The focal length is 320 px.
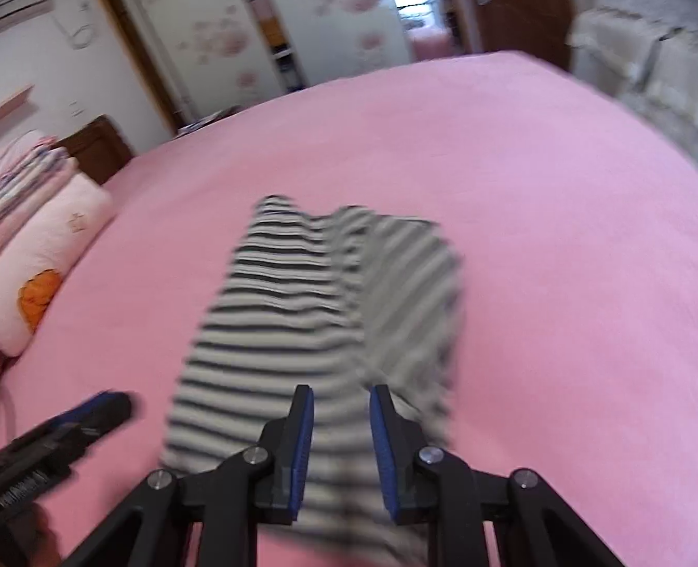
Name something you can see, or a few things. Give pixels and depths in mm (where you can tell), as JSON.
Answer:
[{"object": "stacked pillows", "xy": [28, 265]}, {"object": "pink bedspread", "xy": [572, 213], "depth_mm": 269}]

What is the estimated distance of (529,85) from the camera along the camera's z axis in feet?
1.881

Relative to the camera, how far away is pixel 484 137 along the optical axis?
426mm

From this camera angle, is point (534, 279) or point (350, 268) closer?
point (534, 279)

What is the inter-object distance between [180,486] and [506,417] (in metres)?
0.175

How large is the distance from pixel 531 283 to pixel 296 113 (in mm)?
862

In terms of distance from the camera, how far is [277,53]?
5.037 ft

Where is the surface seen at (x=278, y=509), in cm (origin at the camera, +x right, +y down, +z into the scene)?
(-1.7, 5.4, 6.1)

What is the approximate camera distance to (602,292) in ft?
0.649

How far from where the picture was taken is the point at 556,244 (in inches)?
9.75

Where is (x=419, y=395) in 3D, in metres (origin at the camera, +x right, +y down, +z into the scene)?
(0.045, 0.070, 0.188)

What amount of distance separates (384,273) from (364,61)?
1.803 meters

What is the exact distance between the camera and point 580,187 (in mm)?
292

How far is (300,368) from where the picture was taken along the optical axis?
9.07 inches

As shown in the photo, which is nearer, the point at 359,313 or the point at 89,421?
the point at 89,421

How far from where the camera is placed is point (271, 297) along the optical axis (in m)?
0.291

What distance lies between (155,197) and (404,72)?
89.8 centimetres

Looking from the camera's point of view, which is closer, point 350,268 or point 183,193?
point 350,268
